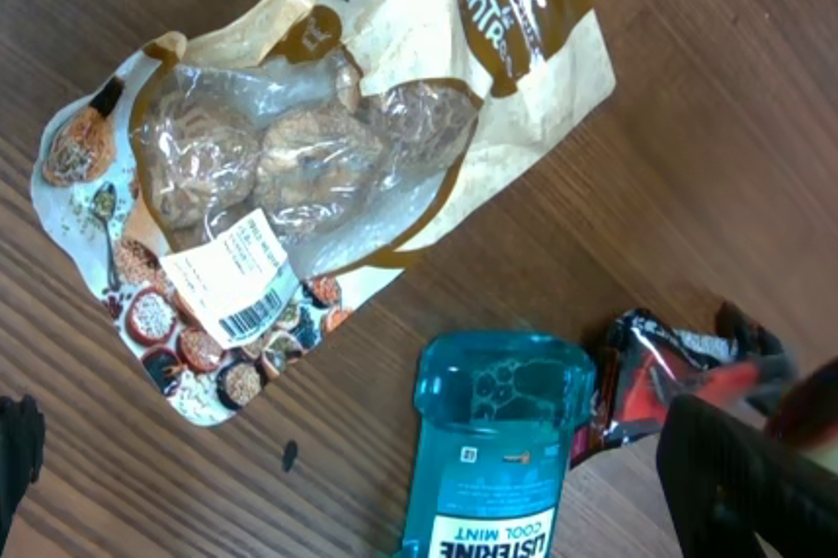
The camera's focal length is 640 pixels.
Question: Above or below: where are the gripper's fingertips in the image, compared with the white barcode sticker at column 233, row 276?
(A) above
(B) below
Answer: B

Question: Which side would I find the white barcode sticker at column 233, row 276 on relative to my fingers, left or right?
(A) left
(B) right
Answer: A

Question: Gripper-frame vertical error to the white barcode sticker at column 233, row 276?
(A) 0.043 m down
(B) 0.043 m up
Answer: A

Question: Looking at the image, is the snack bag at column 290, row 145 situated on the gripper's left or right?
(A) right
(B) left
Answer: B

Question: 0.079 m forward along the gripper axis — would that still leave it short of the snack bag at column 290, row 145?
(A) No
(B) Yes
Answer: B

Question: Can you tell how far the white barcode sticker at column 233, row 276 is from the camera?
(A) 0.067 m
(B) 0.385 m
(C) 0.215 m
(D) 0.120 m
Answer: C

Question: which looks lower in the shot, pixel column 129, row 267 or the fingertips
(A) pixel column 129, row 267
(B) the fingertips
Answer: B

